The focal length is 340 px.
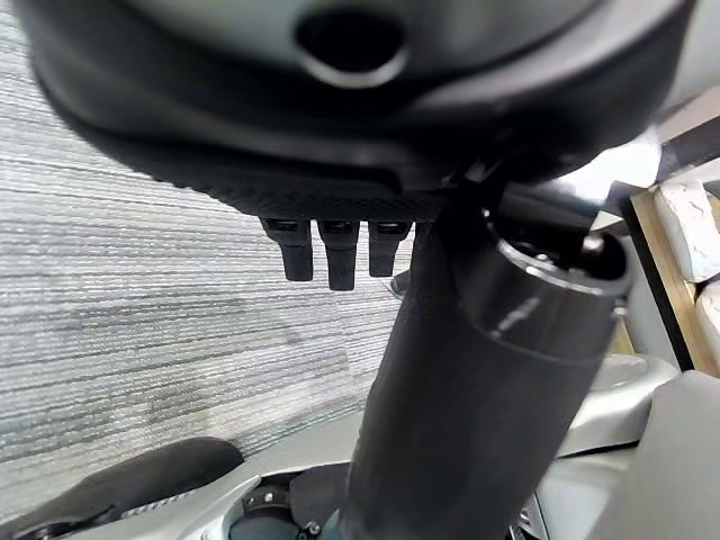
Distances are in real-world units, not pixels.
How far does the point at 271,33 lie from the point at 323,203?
0.118 feet

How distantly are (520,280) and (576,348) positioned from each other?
1.5 cm

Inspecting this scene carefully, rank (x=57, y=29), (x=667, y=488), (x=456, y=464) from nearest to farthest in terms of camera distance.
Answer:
(x=57, y=29) < (x=456, y=464) < (x=667, y=488)

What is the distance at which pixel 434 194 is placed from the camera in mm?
67

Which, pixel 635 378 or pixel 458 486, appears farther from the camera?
pixel 635 378

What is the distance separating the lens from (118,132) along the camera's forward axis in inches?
1.91

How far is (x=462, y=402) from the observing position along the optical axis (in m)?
0.061

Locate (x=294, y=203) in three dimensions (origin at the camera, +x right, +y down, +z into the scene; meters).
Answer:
(-0.017, -0.017, 0.072)

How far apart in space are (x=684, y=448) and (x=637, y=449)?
1.7cm

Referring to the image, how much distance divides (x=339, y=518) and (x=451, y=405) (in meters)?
0.079

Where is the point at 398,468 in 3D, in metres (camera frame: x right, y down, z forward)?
(0.005, 0.040, 0.074)

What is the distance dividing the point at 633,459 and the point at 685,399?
0.122 ft

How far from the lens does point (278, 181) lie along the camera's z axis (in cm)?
6.1

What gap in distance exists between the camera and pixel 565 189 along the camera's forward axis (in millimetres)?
56

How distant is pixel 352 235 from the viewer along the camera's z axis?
0.388 ft

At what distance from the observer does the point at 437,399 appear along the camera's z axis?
63 mm

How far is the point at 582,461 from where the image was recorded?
141 millimetres

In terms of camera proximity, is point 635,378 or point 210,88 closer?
point 210,88

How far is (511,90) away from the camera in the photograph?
0.044 meters

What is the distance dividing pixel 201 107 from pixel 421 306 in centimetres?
4.6

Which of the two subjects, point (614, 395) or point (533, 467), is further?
point (614, 395)

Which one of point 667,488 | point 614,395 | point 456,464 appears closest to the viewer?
point 456,464

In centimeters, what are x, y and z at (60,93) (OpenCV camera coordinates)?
(-4.3, -2.6, 4.6)
